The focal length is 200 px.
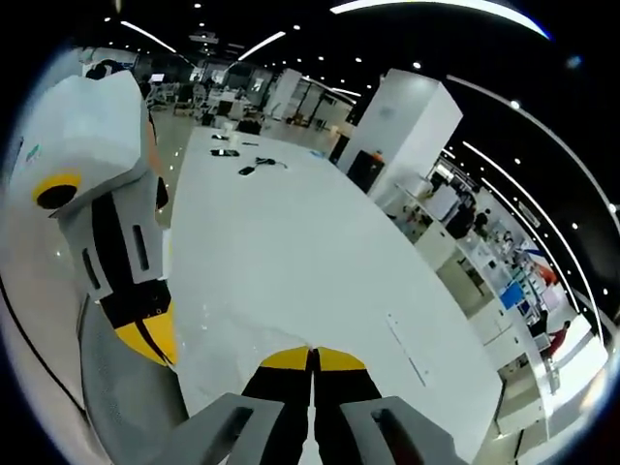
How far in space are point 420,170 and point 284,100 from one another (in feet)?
16.835

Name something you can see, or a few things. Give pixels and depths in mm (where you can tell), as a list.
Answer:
- white pillar (412,116): 2156 mm
- clear zip bag (208,334)
- white table (291,223): 745 mm

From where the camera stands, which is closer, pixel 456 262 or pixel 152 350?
pixel 152 350

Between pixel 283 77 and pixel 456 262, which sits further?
pixel 283 77

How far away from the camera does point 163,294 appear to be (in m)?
0.099

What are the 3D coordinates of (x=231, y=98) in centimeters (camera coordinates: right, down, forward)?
(-205.5, -390.8, 391.0)

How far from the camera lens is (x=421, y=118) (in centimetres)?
209.4

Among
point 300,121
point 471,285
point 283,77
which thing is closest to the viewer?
point 471,285

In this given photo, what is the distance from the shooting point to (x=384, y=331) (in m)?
0.545

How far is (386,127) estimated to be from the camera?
2536mm

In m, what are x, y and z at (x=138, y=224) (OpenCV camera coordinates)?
(-0.095, -0.014, 0.082)

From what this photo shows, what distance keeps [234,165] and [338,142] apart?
3.156m

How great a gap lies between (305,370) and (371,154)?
10.498 ft

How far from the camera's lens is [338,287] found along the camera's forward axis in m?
0.607

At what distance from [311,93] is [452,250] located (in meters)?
6.513

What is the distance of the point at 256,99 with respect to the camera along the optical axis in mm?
5129

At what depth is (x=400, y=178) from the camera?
2815 millimetres

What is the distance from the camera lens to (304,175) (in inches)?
46.04
